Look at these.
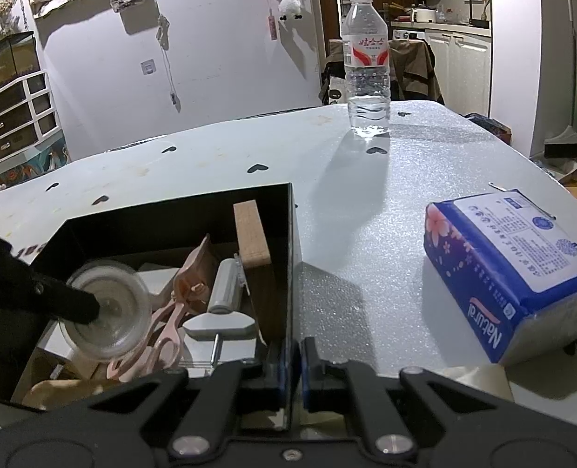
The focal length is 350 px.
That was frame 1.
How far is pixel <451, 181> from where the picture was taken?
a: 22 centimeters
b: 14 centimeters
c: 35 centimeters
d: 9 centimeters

c: 35 centimeters

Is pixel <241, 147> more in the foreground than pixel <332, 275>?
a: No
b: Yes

a: No

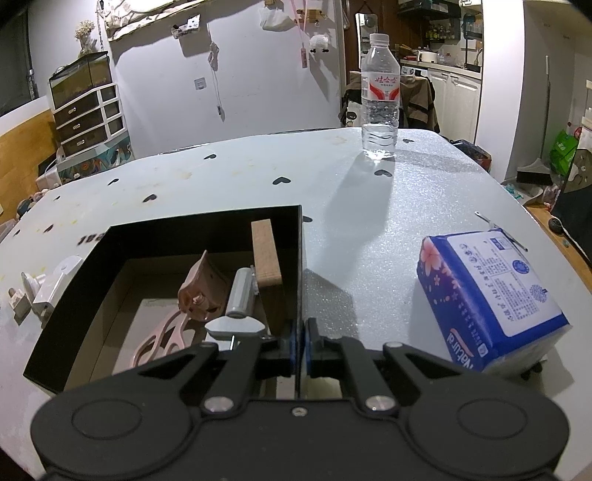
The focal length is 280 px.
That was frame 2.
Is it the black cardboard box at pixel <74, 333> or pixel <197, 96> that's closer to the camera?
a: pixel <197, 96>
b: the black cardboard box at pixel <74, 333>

b: the black cardboard box at pixel <74, 333>

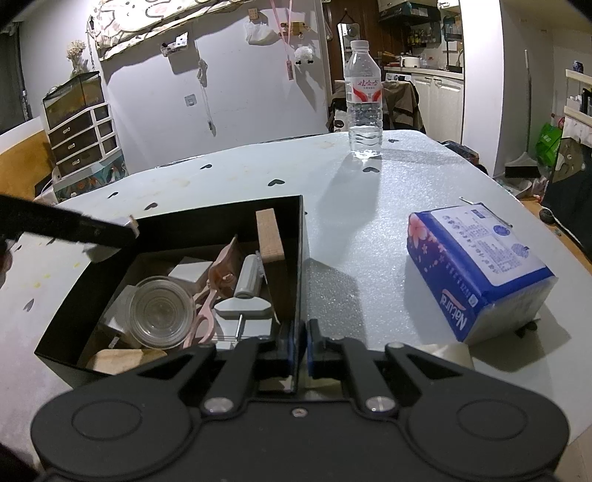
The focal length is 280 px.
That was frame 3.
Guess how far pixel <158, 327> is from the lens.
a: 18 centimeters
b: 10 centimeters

a: 18 centimeters

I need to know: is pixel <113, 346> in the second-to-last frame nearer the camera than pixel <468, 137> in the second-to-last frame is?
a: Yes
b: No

a: Yes

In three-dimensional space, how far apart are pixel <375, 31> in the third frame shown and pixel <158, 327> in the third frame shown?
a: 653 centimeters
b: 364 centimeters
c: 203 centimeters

b: 364 centimeters

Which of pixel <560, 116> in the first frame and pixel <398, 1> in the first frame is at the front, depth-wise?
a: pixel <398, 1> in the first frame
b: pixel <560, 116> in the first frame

b: pixel <560, 116> in the first frame

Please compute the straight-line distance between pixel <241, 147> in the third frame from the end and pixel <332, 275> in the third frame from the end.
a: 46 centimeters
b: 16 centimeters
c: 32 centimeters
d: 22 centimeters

c: 32 centimeters

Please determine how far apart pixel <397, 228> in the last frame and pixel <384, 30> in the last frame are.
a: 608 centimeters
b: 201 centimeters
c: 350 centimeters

c: 350 centimeters

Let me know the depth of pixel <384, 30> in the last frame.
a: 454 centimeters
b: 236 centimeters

b: 236 centimeters

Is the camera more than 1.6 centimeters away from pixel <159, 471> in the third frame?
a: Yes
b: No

a: Yes

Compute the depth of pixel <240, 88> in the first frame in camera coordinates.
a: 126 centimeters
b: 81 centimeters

a: 126 centimeters

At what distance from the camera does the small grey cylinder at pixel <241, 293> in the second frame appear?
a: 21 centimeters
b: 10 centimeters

a: 21 centimeters

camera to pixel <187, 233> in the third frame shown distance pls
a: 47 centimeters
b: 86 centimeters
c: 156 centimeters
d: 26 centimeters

d: 26 centimeters

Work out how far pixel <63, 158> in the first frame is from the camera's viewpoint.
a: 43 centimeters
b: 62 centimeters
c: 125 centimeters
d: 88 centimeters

c: 125 centimeters

